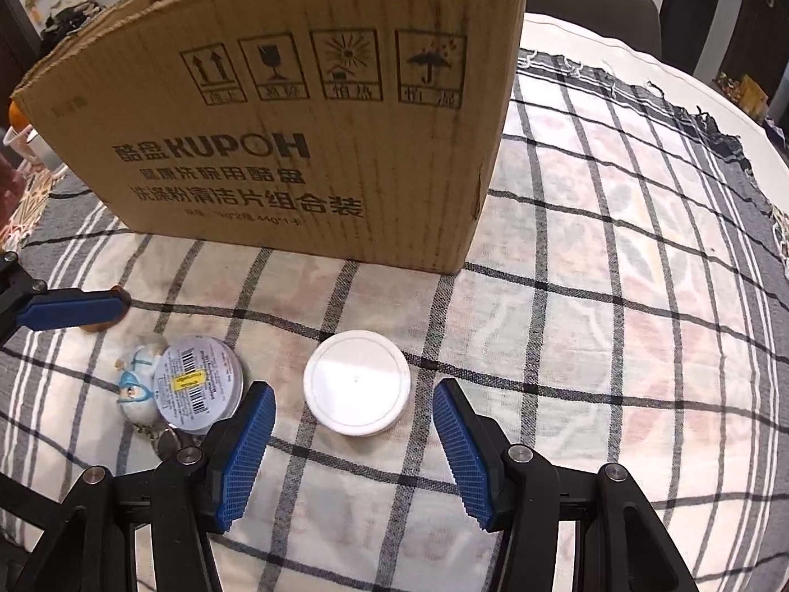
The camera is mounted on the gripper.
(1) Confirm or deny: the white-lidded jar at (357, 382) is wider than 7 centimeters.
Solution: nope
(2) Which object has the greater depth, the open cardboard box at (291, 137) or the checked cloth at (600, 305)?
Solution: the checked cloth
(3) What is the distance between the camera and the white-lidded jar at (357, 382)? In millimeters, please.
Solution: 122 millimeters
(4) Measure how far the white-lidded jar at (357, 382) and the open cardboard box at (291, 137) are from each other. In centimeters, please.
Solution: 8.8 centimeters
